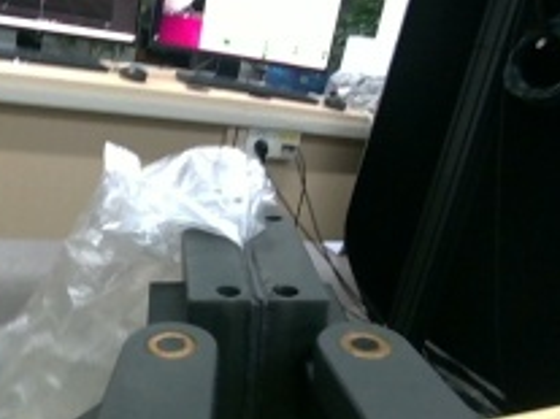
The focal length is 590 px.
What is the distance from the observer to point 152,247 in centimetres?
11.5

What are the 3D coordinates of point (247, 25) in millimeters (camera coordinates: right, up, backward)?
(-108, 586, -1875)

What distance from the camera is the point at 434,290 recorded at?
5.248 feet

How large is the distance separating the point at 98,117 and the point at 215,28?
0.613 meters

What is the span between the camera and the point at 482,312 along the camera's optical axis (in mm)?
1541

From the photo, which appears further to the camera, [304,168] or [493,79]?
[304,168]

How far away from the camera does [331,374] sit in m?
0.069

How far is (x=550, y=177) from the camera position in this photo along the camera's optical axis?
1.394 m

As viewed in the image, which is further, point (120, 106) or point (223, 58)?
point (223, 58)

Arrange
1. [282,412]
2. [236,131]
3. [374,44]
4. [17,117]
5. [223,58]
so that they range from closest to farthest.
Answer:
[282,412], [17,117], [236,131], [223,58], [374,44]

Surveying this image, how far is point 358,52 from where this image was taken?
2.803 meters

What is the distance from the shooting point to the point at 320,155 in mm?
1738

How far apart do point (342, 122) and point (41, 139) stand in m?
0.837

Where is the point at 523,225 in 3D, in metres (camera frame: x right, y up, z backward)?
(0.547, -0.037, -1.443)

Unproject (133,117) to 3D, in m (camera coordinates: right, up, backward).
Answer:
(-0.369, 0.232, -1.443)

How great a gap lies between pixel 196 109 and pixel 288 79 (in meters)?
0.643

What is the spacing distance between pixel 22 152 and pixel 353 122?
92.1 cm

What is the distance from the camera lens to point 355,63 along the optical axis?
109.50 inches

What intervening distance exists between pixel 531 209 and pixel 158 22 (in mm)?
1158

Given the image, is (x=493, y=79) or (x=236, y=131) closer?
(x=493, y=79)

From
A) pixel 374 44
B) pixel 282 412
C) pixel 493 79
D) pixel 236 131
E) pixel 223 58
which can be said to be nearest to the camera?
pixel 282 412

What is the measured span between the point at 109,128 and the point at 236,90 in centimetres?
48.0

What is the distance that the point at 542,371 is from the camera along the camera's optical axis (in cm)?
142.8
